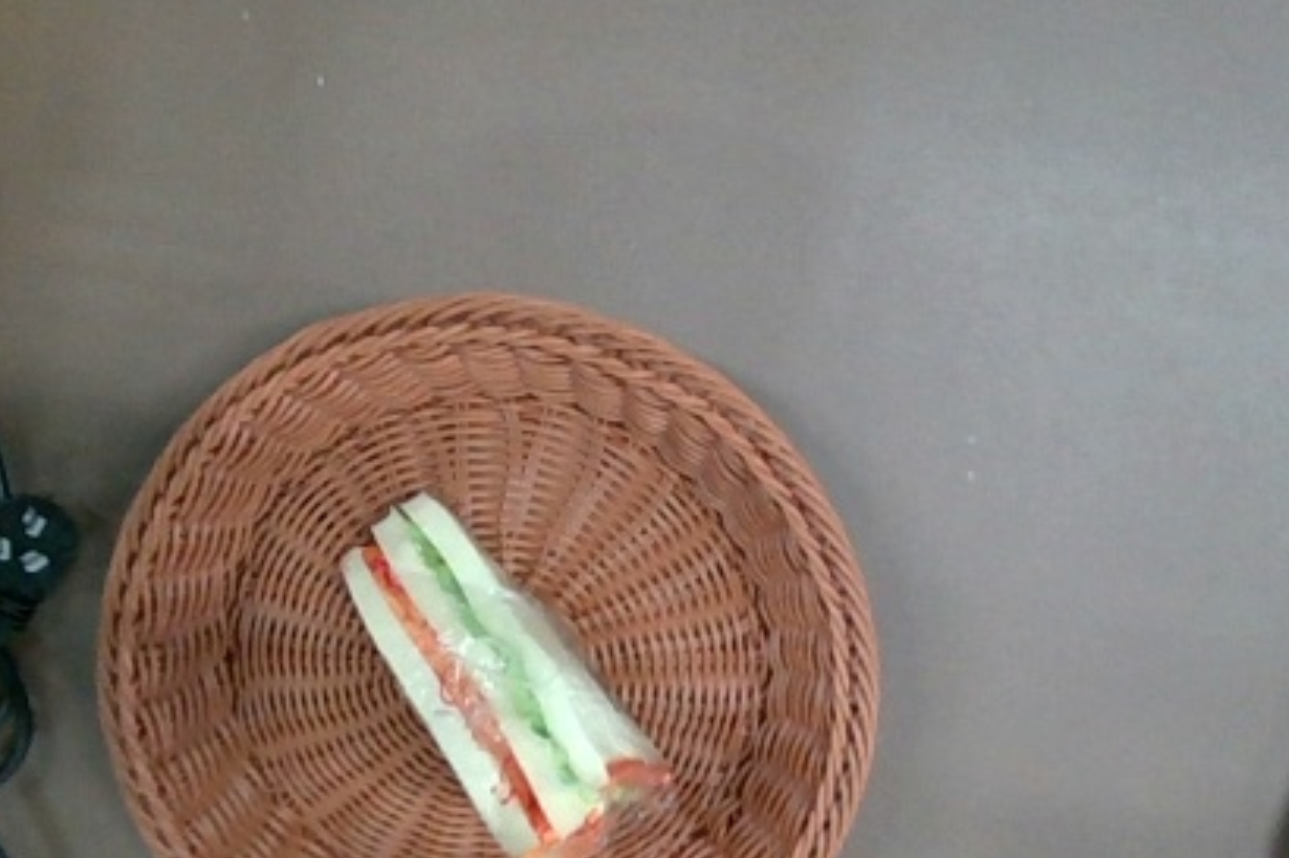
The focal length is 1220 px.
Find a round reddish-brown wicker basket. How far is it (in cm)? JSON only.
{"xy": [256, 850], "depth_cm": 50.3}
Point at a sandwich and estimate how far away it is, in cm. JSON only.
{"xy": [501, 689], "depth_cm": 41.0}
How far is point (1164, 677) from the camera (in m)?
0.496
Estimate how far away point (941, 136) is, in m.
0.452
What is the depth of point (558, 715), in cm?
40.4
